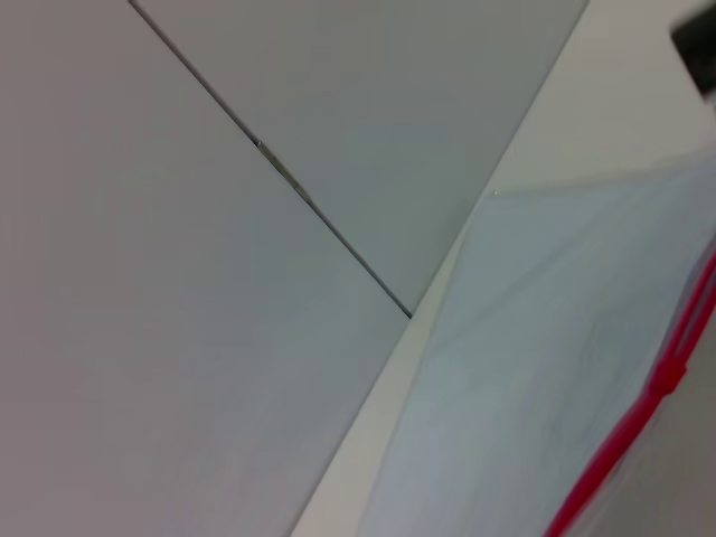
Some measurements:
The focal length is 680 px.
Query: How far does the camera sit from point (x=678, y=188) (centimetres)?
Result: about 39.1 centimetres
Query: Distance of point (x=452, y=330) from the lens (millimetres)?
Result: about 439 millimetres
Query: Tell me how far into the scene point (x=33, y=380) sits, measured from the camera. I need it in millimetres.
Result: about 314 millimetres
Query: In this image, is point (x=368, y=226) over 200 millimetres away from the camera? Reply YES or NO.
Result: YES
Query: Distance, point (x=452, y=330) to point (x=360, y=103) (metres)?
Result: about 0.155 metres
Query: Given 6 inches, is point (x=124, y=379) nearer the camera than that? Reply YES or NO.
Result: NO
